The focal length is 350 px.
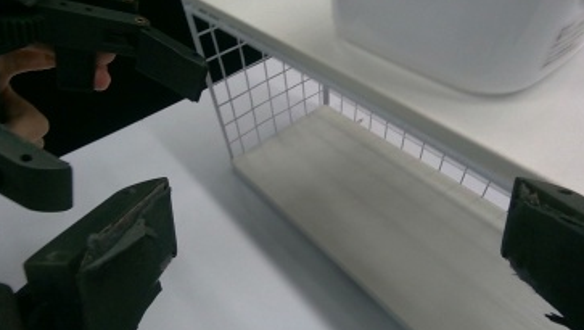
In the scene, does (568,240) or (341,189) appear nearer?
(568,240)

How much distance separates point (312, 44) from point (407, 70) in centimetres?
5.9

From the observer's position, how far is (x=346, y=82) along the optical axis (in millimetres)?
177

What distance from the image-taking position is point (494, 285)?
0.280 metres

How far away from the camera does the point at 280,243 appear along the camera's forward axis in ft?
1.135

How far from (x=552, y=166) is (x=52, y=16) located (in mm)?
219

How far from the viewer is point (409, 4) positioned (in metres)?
0.150

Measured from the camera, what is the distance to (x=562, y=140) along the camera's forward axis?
0.426 feet

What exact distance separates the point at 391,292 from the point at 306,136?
0.215 meters

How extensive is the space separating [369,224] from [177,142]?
0.277 metres

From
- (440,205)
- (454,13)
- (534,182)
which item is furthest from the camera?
(440,205)

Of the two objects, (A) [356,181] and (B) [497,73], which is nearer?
(B) [497,73]

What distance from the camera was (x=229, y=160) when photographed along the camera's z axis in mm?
437

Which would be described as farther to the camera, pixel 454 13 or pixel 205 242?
pixel 205 242

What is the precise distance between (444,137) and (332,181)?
238 millimetres

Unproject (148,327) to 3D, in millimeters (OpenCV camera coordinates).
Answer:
(-122, 139, 302)

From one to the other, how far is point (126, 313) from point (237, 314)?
0.254 metres

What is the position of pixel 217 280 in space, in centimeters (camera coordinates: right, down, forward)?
(-6.8, 10.7, 32.6)

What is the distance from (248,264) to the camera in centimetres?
33.4

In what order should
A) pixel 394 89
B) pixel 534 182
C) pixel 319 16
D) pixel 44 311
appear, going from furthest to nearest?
pixel 319 16
pixel 394 89
pixel 534 182
pixel 44 311

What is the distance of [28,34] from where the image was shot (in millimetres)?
161

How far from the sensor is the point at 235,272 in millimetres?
330

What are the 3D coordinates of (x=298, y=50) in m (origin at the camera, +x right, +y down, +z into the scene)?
(0.004, -0.065, 0.199)
